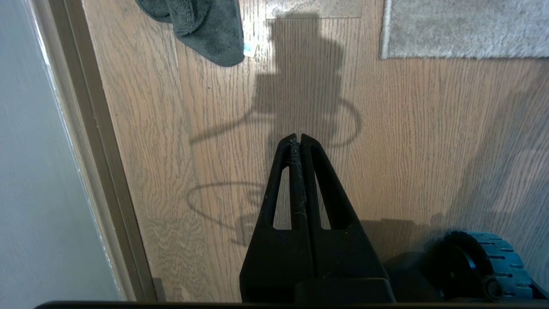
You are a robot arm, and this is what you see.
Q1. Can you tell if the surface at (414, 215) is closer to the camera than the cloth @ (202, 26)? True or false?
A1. false

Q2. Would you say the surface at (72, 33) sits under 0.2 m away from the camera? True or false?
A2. false

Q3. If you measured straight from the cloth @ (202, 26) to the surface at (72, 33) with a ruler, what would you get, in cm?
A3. 16

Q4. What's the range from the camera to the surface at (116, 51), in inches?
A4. 15

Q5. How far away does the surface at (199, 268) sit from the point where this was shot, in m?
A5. 0.56

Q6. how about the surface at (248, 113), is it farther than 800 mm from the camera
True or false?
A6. false

